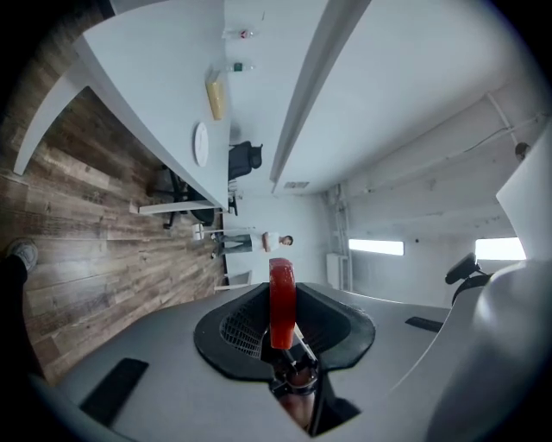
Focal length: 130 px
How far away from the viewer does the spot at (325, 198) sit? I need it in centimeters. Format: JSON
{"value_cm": 371.4}

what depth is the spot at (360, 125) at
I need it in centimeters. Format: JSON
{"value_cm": 110.5}

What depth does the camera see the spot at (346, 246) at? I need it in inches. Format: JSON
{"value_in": 118.1}

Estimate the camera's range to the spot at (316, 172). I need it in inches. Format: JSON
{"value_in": 91.3}

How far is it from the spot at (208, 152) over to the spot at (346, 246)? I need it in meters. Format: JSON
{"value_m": 3.313}

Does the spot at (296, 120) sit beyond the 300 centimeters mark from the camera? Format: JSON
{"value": false}

